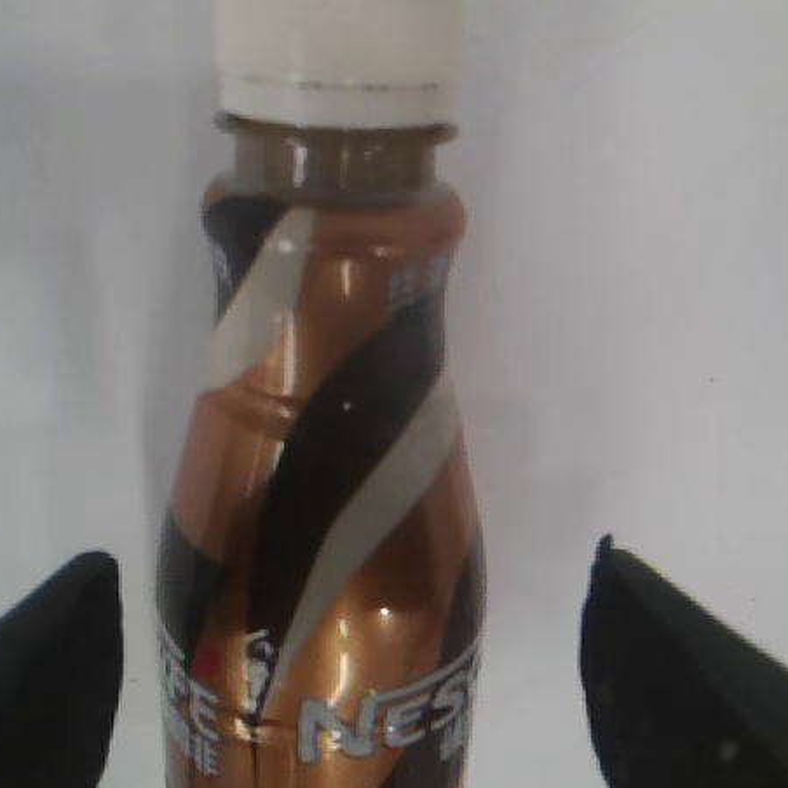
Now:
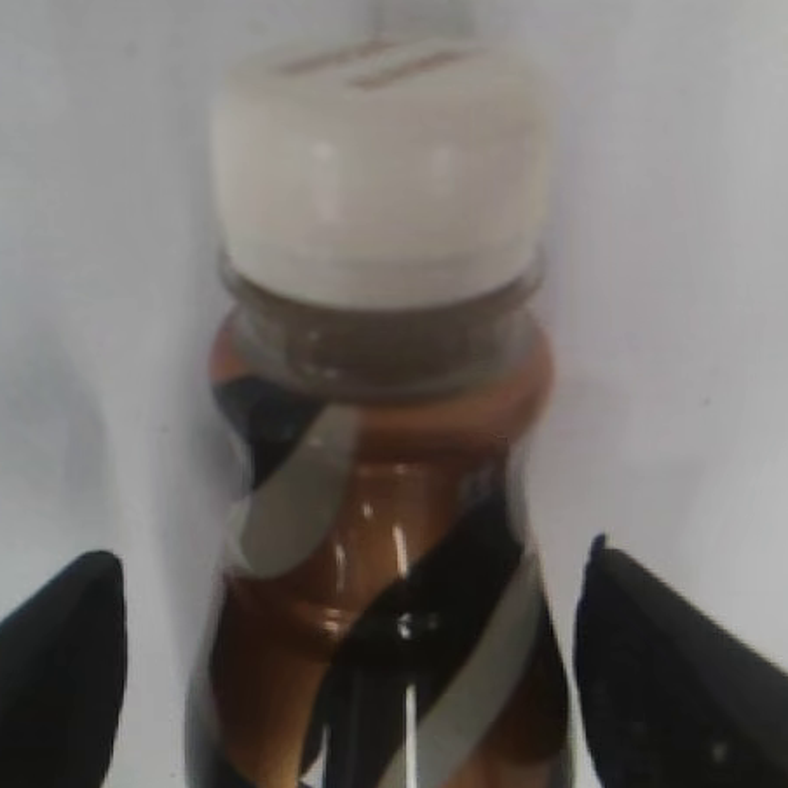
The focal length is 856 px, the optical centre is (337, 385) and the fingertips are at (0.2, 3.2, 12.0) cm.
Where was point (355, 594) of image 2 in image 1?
[304, 382]
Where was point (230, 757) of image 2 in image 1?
[198, 547]
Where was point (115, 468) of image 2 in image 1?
[112, 348]
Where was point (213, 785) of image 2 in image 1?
[189, 579]
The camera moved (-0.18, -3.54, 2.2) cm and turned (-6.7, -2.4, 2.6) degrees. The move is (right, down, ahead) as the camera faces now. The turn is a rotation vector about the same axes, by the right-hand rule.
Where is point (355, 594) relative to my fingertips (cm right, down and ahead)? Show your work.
In image 1: (304, 382)
Lens distortion: small
With the camera's turn undone = (304, 382) rotated by (6.7, 2.4, -2.6) degrees = (337, 282)
Disparity in y = 282 - 594 = -312 px
Pixels from centre = 282 - 385 = -103 px
Depth = (focal length × move down - pixels from centre × move ahead) / disparity = (856 × (-3.54) - (-103) × 2.2) / (-312) = (-3030.24 - (-226.6)) / (-312) = -2803.64 / (-312) = 9.0 cm
Right of the camera = (x - centre x) × depth / focal length = (355 - 337) × 9.0 / 856 = 0.2 cm
Down from the camera = (y - centre y) × depth / focal length = (594 - 385) × 9.0 / 856 = 2.2 cm
Offset = (right, down, depth) - fingertips = (0.2, 2.2, 9.0) - (0.2, 3.2, 12.0) = (0.0, -1.0, -3.0) cm
Between the fingers? no
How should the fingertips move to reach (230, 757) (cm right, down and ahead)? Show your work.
In image 1: (198, 547)
Lens distortion: small
With the camera's turn undone = (198, 547) rotated by (6.7, 2.4, -2.6) degrees = (242, 450)
Disparity in y = 450 - 757 = -307 px
Pixels from centre = 450 - 385 = 65 px
Depth = (focal length × move down - pixels from centre × move ahead) / disparity = (856 × (-3.54) - 65 × 2.2) / (-307) = (-3030.24 - 143) / (-307) = -3173.24 / (-307) = 10.3 cm
Right of the camera = (x - centre x) × depth / focal length = (230 - 337) × 10.3 / 856 = -1.3 cm
Down from the camera = (y - centre y) × depth / focal length = (757 - 385) × 10.3 / 856 = 4.5 cm
Offset = (right, down, depth) - fingertips = (-1.3, 4.5, 10.3) - (0.2, 3.2, 12.0) = (-1.5, 1.3, -1.7) cm
Between the fingers? yes
